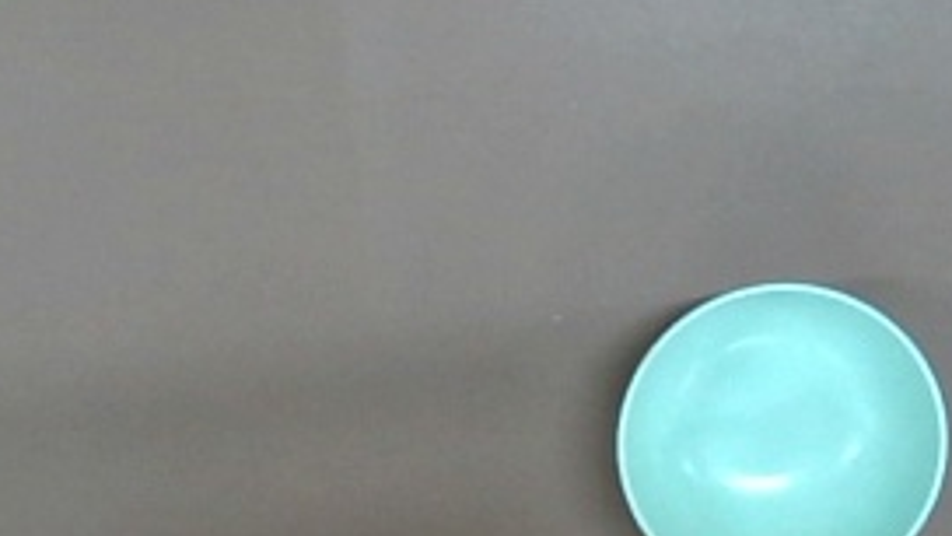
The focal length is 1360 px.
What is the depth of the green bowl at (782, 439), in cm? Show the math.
True size ≈ 13.9 cm
Edge pixels: (617, 443), (946, 443)
Apparent size = 946 − 617 = 329 px
Depth = focal length × true size ÷ apparent size = 1360 × 13.9 ÷ 329 = 57.5 cm
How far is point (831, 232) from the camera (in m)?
0.597
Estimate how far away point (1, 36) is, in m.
0.598
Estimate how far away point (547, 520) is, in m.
0.621
